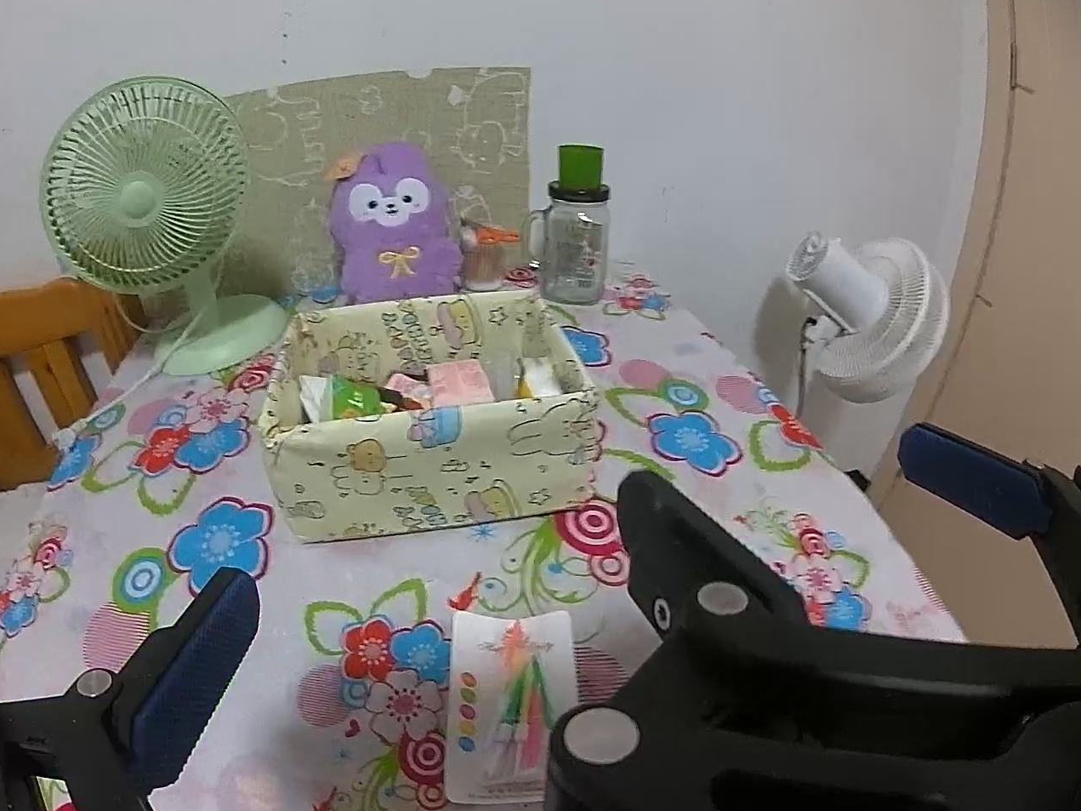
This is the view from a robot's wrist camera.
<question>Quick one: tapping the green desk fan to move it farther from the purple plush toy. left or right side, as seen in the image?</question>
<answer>Right</answer>
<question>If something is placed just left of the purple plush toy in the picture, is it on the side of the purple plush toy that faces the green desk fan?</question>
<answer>Yes</answer>
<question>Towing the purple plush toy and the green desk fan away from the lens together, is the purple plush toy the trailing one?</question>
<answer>No</answer>
